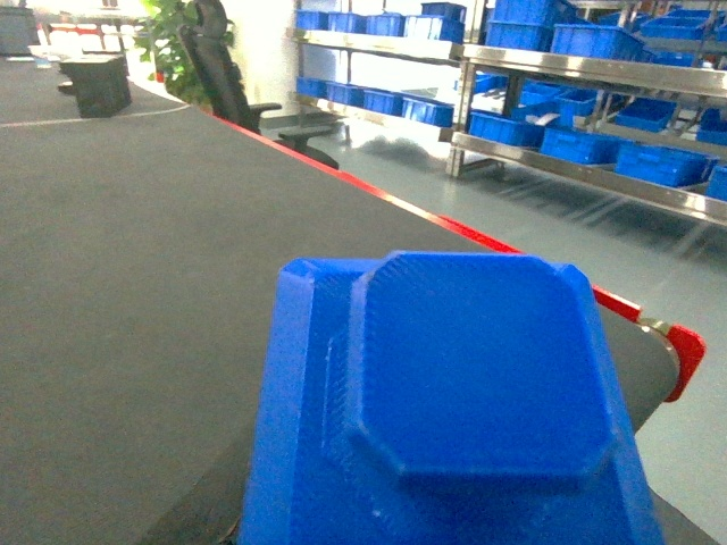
Find the depth of the point at (130, 248). A rough figure will do. Spell it out.
Answer:
Fifty-nine centimetres.
Is the point at (652, 376) nearer to the camera than the point at (33, 165), or the other way round?
Answer:
The point at (652, 376).
Straight-line distance, the point at (33, 165) to the point at (509, 299)? A rough figure will do. Spell it out.
Answer:
One hundred four centimetres.
How much further from the camera does the point at (143, 362) appear to be than the point at (348, 470)? A rough figure will do. Spell it out.
Answer:
Thirty-four centimetres.
The point at (392, 427) is how far from the camera? A rough figure will do. Spell it out.
Answer:
Six centimetres.
The point at (348, 470) from the point at (143, 362), distance? A rough figure will do. Spell it out.
Answer:
Thirty-nine centimetres.
Estimate depth: the point at (509, 299). A rough figure will do. Spell it out.
Answer:
Seven centimetres.
